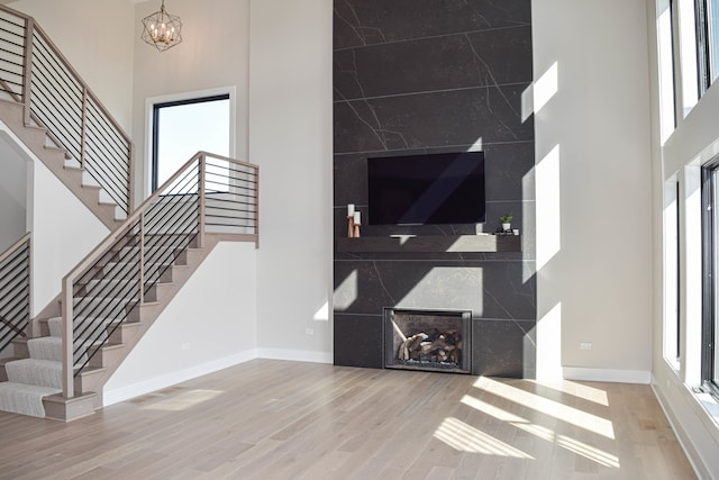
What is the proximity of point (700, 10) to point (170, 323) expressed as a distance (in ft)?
17.7

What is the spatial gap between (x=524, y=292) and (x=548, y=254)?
0.49m

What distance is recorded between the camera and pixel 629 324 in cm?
590

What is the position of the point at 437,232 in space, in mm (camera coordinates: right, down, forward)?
(896, -90, 6562)

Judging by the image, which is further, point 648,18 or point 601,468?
point 648,18

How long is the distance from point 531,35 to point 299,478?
16.9 feet

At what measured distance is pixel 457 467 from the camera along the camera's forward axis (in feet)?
11.8

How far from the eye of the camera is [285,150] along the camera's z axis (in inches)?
293

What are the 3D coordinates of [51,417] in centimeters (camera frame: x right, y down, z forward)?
(-256, 147, 474)

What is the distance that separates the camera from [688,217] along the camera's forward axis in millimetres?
4027

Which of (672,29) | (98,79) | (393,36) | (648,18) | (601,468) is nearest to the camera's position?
(601,468)

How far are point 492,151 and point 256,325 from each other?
3.71 meters

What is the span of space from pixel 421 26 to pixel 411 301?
10.6 feet

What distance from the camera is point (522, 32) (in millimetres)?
6273

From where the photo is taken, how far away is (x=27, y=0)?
7.38 meters

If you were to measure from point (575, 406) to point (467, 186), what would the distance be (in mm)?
2569

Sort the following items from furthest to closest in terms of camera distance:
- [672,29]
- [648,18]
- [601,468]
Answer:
1. [648,18]
2. [672,29]
3. [601,468]

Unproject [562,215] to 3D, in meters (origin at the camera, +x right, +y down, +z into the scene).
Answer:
(2.17, -0.26, 6.13)

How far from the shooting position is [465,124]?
650 cm

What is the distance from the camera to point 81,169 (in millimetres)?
6469

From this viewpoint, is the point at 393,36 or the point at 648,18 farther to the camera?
the point at 393,36

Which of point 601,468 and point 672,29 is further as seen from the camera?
point 672,29

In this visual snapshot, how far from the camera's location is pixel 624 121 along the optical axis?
5.96m
